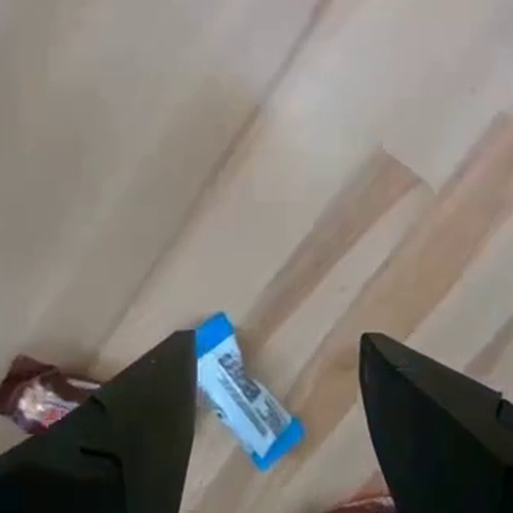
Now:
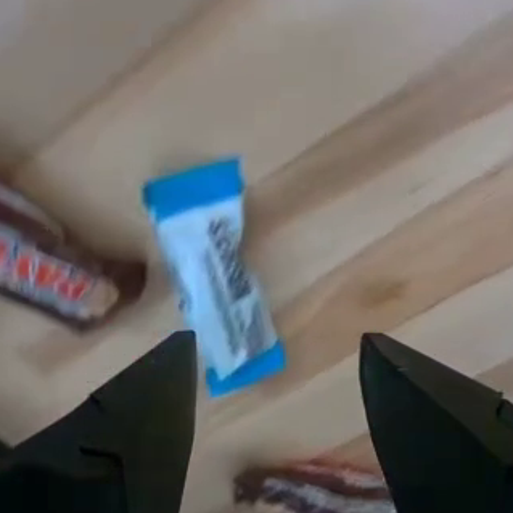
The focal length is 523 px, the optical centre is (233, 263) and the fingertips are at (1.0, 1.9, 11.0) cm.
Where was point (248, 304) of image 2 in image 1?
[262, 400]
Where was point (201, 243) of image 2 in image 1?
[218, 372]
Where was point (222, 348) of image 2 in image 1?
[255, 435]
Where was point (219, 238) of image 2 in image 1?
[228, 365]
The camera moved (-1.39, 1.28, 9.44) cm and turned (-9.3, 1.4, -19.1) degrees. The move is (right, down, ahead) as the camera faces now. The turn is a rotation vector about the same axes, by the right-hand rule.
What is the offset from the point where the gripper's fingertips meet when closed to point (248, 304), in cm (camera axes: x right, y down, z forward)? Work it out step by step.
In image 1: (262, 400)
Lens distortion: small
With the camera's turn undone = (262, 400) rotated by (9.3, -1.4, 19.1) degrees = (217, 314)
Parallax in x = 217 - 248 = -31 px
Pixels from centre = 217 - 233 = -16 px
Depth = (focal length * move right - pixels from centre * move ahead) / parallax = (523 * (-1.39) - (-16) * 9.44) / (-31) = (-726.97 - (-151.04)) / (-31) = -575.93 / (-31) = 18.6 cm
Right of the camera = (x - centre x) * depth / focal length = (248 - 233) * 18.6 / 523 = 0.5 cm
Down from the camera = (y - centre y) * depth / focal length = (304 - 263) * 18.6 / 523 = 1.5 cm
Offset = (right, down, depth) - fingertips = (0.5, 1.5, 18.6) - (1.0, 1.9, 11.0) = (-0.5, -0.4, 7.6) cm
Between the fingers? no
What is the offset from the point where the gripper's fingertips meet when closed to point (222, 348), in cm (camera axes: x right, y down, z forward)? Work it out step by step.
In image 1: (255, 435)
Lens distortion: small
With the camera's turn undone = (255, 435) rotated by (9.3, -1.4, 19.1) degrees = (200, 342)
Parallax in x = 200 - 222 = -22 px
Pixels from centre = 200 - 233 = -33 px
Depth = (focal length * move right - pixels from centre * move ahead) / parallax = (523 * (-1.39) - (-33) * 9.44) / (-22) = (-726.97 - (-311.52)) / (-22) = -415.45 / (-22) = 18.9 cm
Right of the camera = (x - centre x) * depth / focal length = (222 - 233) * 18.9 / 523 = -0.4 cm
Down from the camera = (y - centre y) * depth / focal length = (348 - 263) * 18.9 / 523 = 3.1 cm
Offset = (right, down, depth) - fingertips = (-0.4, 3.1, 18.9) - (1.0, 1.9, 11.0) = (-1.4, 1.2, 7.9) cm
Between the fingers? no
